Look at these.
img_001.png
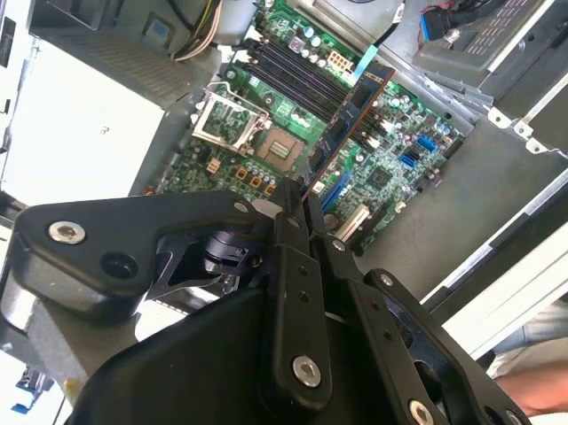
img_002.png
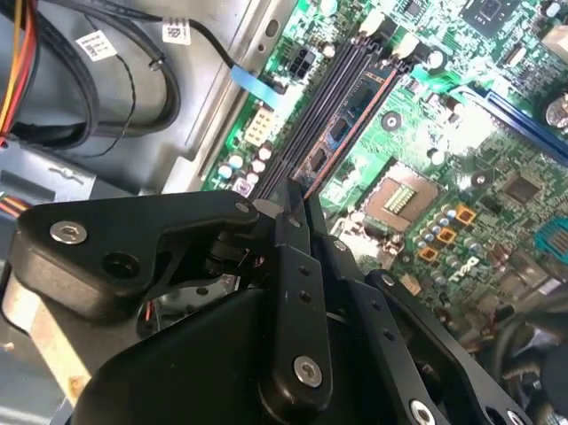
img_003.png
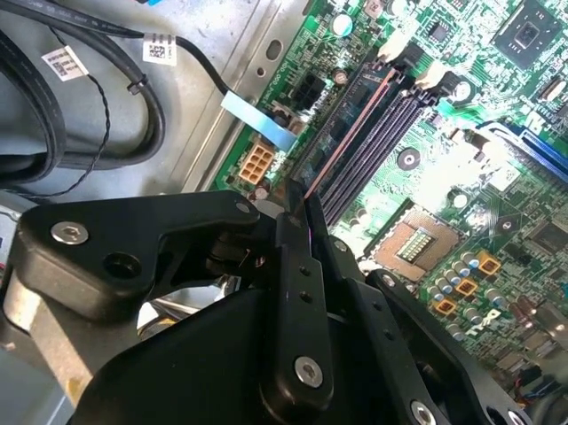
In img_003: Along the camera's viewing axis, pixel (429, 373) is nine centimetres out.
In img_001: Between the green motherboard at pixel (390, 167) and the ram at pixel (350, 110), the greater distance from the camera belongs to the green motherboard.
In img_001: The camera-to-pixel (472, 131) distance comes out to thirty-seven centimetres.
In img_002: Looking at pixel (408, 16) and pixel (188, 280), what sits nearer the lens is pixel (188, 280).
